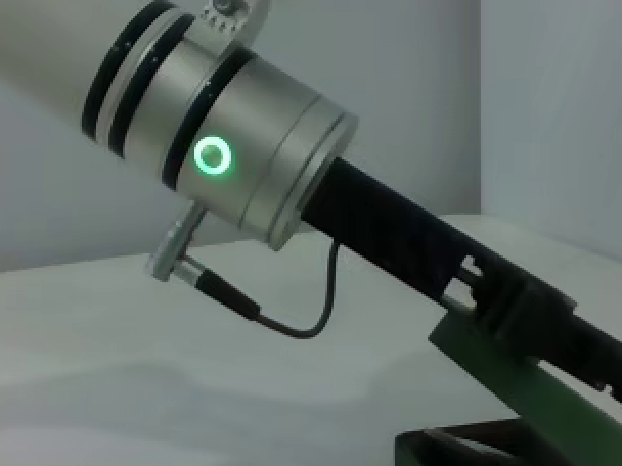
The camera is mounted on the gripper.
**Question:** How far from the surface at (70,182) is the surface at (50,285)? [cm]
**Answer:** I get 7.6 cm.

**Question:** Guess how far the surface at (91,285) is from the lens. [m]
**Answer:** The surface at (91,285) sits about 0.710 m away.

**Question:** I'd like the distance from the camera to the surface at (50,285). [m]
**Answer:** It's 0.709 m away.

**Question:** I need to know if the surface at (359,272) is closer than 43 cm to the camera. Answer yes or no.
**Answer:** no

